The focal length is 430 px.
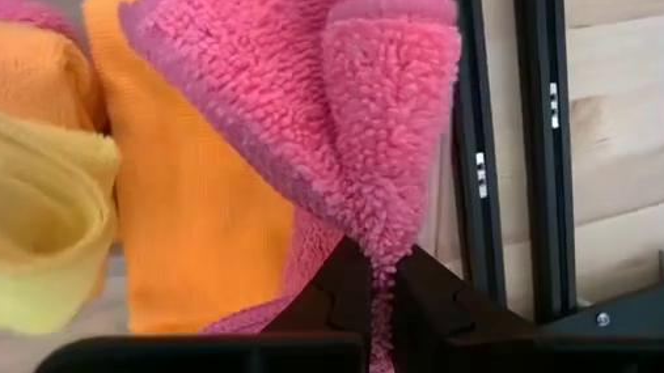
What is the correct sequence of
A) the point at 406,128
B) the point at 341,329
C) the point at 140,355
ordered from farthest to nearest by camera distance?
the point at 406,128 > the point at 341,329 > the point at 140,355

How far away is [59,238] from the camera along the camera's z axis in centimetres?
14.9

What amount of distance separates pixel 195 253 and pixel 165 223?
0.02 metres

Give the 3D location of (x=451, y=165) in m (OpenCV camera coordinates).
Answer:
(0.076, -0.013, 0.269)

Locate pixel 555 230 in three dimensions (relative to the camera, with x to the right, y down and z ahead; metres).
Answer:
(0.151, 0.030, 0.282)

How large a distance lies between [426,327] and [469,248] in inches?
8.65

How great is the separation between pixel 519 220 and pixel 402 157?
0.22 m

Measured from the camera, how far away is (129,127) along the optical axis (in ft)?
0.68

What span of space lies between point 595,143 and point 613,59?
0.06 metres

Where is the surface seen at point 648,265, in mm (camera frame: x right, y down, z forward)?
(241, 60, 314)

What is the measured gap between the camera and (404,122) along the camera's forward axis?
90mm

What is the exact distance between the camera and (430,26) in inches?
3.51

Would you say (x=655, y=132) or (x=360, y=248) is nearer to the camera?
(x=360, y=248)

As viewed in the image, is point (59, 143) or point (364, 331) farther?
point (59, 143)

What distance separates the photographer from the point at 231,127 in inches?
3.79

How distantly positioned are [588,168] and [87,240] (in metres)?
0.29

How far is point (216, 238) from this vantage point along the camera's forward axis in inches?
8.96

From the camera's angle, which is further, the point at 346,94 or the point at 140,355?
the point at 346,94

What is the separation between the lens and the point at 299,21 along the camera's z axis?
10.0 cm

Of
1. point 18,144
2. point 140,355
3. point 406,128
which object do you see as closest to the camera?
point 140,355

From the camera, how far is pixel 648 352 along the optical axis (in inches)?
1.36

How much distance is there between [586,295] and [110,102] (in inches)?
13.00

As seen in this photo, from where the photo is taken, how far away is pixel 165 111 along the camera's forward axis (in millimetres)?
210
